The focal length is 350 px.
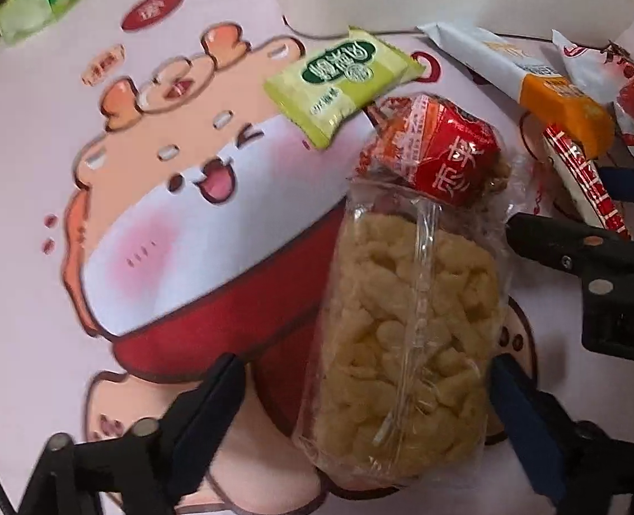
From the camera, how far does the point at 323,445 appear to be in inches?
3.71

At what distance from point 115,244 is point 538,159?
0.715 ft

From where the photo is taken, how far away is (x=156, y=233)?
14.3cm

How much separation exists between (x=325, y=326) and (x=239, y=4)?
22.9 cm

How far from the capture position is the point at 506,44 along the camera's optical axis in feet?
0.489

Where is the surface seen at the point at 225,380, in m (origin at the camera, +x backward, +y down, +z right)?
(-0.097, 0.036, -0.028)

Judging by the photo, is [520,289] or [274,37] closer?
[520,289]

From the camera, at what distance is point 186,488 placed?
66mm

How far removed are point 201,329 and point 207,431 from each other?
0.053 m

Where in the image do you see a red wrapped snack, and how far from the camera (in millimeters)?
(437,149), 121 millimeters

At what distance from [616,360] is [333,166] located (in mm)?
173

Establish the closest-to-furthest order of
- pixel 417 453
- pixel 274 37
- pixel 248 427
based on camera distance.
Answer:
pixel 417 453
pixel 248 427
pixel 274 37

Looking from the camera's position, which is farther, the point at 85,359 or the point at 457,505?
the point at 85,359

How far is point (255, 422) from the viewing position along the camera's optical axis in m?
0.119

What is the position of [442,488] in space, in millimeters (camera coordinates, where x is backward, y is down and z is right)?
(-109, 93, 47)

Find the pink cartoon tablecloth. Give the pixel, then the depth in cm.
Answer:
[84,278], 13.7 cm

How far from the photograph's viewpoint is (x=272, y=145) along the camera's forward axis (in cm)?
15.4

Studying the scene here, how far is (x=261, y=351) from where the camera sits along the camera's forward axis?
127mm

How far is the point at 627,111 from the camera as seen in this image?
12.1 centimetres
